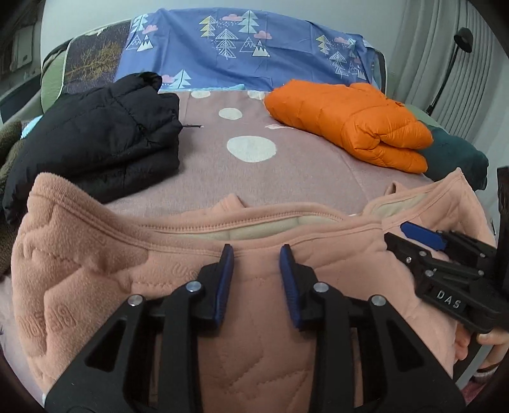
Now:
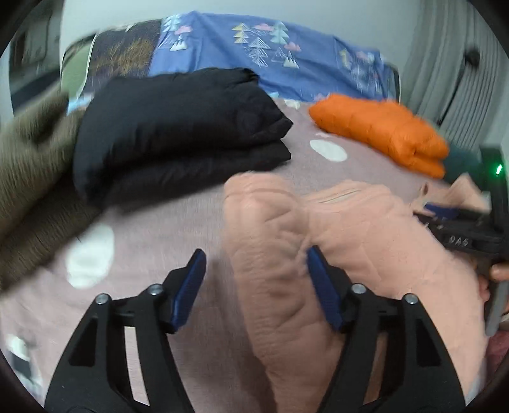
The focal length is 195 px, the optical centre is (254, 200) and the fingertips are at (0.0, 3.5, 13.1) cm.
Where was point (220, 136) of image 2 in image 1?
[90, 160]
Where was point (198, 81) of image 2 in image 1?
[89, 101]
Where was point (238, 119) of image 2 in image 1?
[111, 136]
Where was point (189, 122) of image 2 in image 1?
[58, 153]
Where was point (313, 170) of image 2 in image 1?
[211, 178]
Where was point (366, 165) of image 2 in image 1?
[301, 165]
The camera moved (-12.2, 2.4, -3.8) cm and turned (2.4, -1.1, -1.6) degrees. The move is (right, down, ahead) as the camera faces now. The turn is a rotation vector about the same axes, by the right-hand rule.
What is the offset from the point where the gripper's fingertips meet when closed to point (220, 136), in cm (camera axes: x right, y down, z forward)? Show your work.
Same point in image 1: (90, 160)
Lens distortion: too large to triangulate
Depth by eye ~ 17.8 cm
Right of the camera ~ -3.3 cm
Down from the camera ~ -6.1 cm
From the fingertips = (right, down, depth) - fingertips = (-3.3, -6.1, 17.8) - (0.0, 3.5, 13.1) = (-3.3, -9.6, 4.7) cm
Between the fingers? no
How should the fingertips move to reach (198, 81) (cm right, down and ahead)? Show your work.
Same point in image 1: (89, 101)
Lens distortion: too large to triangulate
Depth by eye ~ 20.3 cm
Right of the camera ~ -6.9 cm
Down from the camera ~ -14.8 cm
From the fingertips = (right, down, depth) - fingertips = (-6.9, -14.8, 20.3) - (0.0, 3.5, 13.1) = (-6.9, -18.3, 7.2) cm
Between the fingers? no
